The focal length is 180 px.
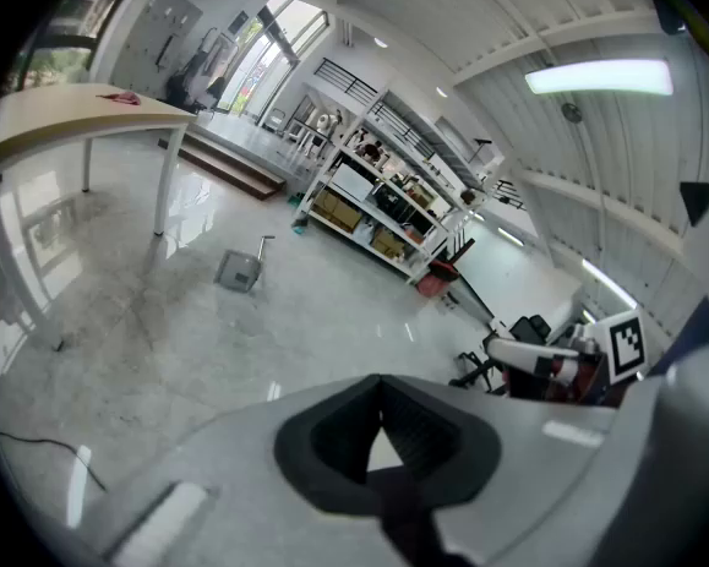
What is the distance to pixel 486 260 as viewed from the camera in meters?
5.27

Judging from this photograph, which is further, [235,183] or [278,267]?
[235,183]

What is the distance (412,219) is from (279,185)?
3.20 meters

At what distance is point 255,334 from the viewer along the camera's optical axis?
907mm

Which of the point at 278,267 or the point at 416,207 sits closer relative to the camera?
the point at 278,267

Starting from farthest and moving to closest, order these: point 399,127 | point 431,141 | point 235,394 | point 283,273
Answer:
point 399,127 > point 431,141 > point 283,273 > point 235,394

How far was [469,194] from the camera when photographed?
87.58 inches

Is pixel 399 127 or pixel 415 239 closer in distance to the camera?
pixel 415 239

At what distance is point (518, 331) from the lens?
185.2 cm

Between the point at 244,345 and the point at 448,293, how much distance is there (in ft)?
12.14

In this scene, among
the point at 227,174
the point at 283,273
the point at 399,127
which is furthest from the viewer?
the point at 399,127

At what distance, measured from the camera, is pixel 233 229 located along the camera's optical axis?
1353 mm

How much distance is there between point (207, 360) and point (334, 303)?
97.5 centimetres

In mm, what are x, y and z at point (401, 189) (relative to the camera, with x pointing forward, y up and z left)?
(2019, 1136, -540)

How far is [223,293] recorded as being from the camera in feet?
3.12

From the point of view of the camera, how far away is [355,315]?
153.5cm

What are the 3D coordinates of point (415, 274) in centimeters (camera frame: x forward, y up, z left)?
(280.4, 13.8, -96.7)

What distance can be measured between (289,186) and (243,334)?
2342 mm

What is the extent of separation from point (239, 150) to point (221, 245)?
6.476 ft

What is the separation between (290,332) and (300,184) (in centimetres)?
226.4

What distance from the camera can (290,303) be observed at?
3.994ft

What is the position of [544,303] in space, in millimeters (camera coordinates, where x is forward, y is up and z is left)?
(3567, -539, -5214)

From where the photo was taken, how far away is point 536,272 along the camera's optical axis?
3.94m
